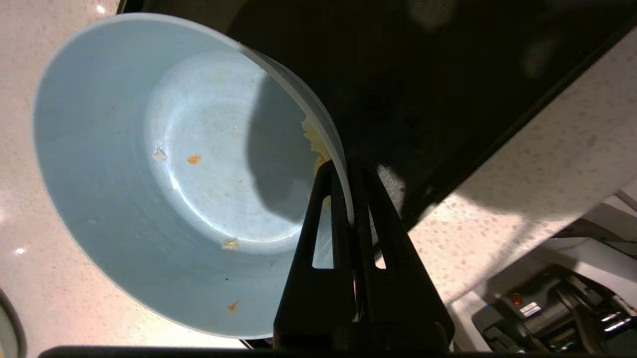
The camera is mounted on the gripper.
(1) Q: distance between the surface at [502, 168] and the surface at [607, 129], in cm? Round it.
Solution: approx 5 cm
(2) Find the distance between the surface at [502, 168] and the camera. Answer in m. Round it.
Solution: 0.19 m or so.
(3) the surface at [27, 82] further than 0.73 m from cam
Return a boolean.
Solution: false
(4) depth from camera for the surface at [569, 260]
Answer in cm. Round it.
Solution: Roughly 78 cm from the viewpoint.
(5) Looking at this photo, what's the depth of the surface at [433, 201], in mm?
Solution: Roughly 203 mm from the viewpoint.
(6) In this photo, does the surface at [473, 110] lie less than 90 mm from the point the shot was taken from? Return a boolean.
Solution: false
